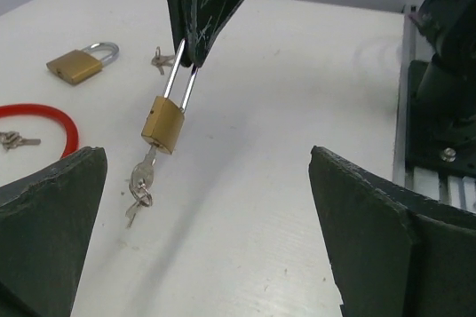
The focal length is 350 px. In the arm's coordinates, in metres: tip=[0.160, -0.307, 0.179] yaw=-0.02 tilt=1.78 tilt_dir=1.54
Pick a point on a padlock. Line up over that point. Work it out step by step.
Padlock: pixel (75, 66)
Where the gripper would land: (216, 314)
Gap right in the picture ≈ -0.192 m
Gap up in the picture ≈ 0.314 m
Picture right, in the arm's axes = (cos(yaw), sin(yaw)) = (cos(-0.02), sin(-0.02)) = (1.000, -0.020)
Picture up, in the arm's axes = (-sin(yaw), cos(yaw)) = (0.020, 1.000)
Move = gap right × picture right + gap up × picture up = -0.192 × (1.000, -0.020) + 0.314 × (0.020, 1.000) = (-0.186, 0.318) m
New position = tip + move = (0.160, -0.307) + (-0.186, 0.318) = (-0.026, 0.011) m
Length of the move = √((-0.186)² + 0.318²) = 0.368 m
Lined up to begin with (within 0.02 m)? 0.368 ≥ 0.02, so no
